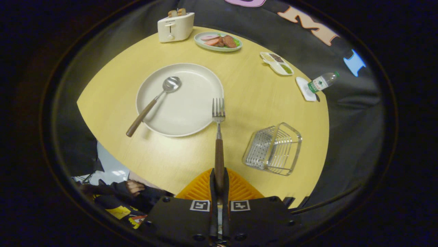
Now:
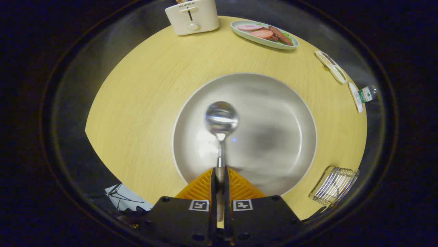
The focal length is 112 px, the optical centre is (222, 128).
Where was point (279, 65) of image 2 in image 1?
[213, 62]
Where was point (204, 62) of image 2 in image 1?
[167, 61]
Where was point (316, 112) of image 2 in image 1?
[235, 89]
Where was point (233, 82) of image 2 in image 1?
[175, 70]
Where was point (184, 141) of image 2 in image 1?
[143, 95]
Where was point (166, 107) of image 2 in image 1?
[139, 83]
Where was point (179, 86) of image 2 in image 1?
[150, 73]
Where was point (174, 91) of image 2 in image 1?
[146, 75]
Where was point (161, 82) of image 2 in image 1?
[141, 70]
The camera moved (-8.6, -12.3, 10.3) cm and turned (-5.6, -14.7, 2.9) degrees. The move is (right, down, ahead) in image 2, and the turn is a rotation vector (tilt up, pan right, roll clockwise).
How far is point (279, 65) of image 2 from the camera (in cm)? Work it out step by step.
Match in image 1: (213, 62)
Lens distortion: too large to triangulate
Estimated depth ≈ 18.1 cm
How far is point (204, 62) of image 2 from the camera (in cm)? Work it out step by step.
Match in image 1: (167, 61)
Lens distortion: too large to triangulate
Estimated depth ≈ 18.2 cm
